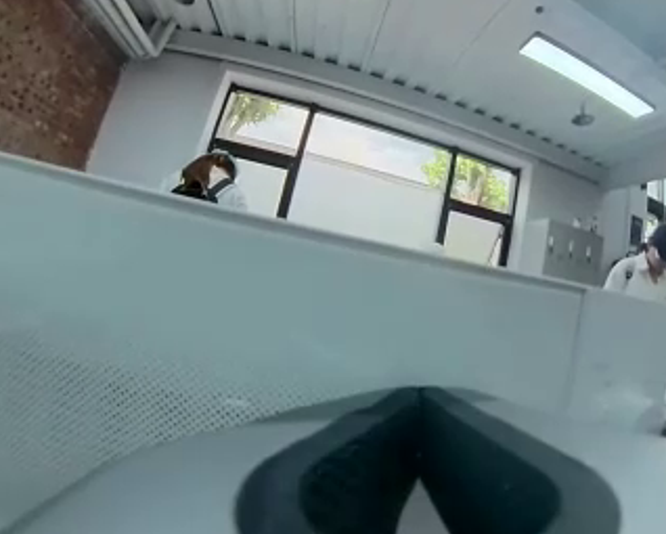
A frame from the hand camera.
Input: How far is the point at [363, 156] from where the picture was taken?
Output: 323.3 cm
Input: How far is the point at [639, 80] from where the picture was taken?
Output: 150.5 cm
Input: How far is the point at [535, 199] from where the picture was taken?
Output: 317.1 cm
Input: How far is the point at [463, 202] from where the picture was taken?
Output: 332.8 cm
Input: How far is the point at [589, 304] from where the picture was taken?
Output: 12.6 cm
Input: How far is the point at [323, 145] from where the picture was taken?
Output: 319.5 cm
